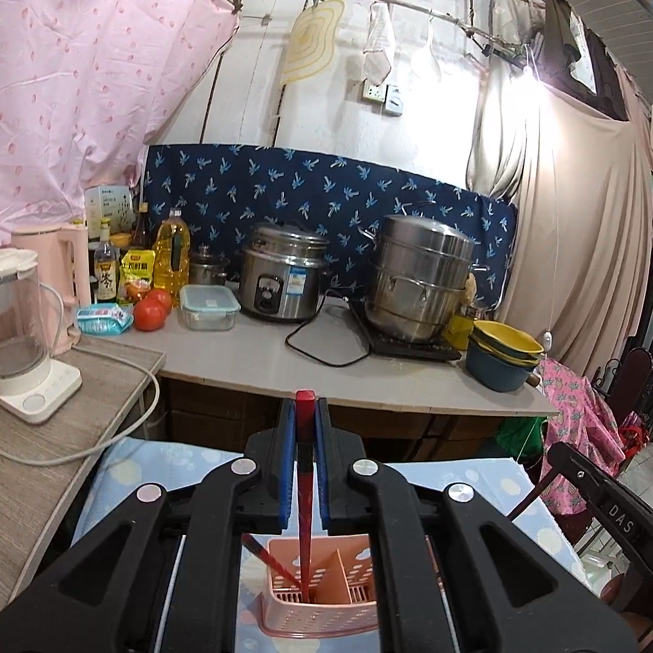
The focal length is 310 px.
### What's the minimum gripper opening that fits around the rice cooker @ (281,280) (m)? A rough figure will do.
0.23

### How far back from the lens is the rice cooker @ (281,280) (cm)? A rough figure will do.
82

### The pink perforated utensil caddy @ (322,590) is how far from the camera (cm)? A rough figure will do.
22

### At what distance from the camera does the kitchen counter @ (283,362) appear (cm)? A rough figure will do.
69

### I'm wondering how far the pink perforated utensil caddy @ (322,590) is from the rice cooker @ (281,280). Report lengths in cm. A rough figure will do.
71

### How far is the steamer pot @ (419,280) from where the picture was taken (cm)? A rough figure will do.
74

